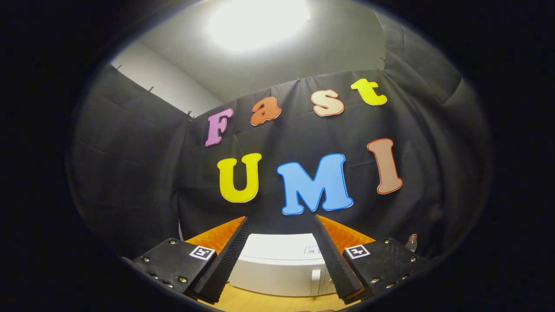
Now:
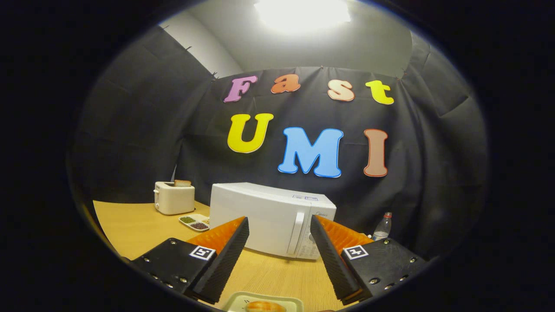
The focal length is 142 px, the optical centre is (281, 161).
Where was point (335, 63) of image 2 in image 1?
[312, 71]
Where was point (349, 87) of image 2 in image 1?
[335, 96]
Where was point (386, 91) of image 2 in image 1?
[374, 89]
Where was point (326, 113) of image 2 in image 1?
[318, 135]
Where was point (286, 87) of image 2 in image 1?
[266, 115]
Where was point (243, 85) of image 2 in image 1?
[220, 122]
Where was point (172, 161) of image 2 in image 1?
[174, 217]
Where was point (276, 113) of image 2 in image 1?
[264, 151]
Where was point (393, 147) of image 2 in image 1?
[402, 152]
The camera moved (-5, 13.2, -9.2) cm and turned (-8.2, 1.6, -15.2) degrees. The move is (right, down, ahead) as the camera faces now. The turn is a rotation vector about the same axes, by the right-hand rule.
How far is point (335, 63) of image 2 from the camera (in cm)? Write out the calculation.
Match in image 1: (312, 71)
Lens distortion: too large to triangulate
Depth ≈ 157.4 cm
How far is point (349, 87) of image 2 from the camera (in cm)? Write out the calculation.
Match in image 1: (335, 96)
Lens distortion: too large to triangulate
Depth ≈ 77.4 cm
